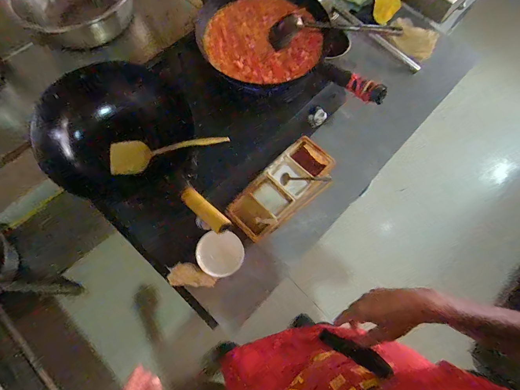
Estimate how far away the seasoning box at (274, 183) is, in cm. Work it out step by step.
Edges: (240, 229), (324, 151)
Actual size ≈ 30.6 cm
Size in the image = √((324 − 240)² + (229 − 151)²) = 115 px
Focal length ≈ 300 px
Distance from the camera = focal length × actual size / size in the image = 300 × 30.6 / 115 = 79.8 cm
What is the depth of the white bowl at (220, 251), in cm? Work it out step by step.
Edges: (195, 254), (245, 254)
Actual size ≈ 12.6 cm
Size in the image = 245 − 195 = 50 px
Distance from the camera = focal length × actual size / size in the image = 300 × 12.6 / 50 = 75.6 cm
